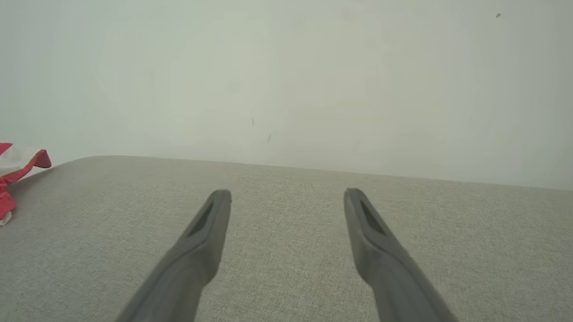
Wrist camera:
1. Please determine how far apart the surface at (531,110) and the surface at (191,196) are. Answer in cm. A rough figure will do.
47 cm
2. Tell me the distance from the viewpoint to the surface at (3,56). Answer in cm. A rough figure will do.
75 cm
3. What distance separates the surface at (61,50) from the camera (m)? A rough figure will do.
0.68 m
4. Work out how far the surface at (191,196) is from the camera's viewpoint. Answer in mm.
363 mm
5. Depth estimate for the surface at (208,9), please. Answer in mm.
534 mm
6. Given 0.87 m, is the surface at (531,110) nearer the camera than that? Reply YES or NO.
YES
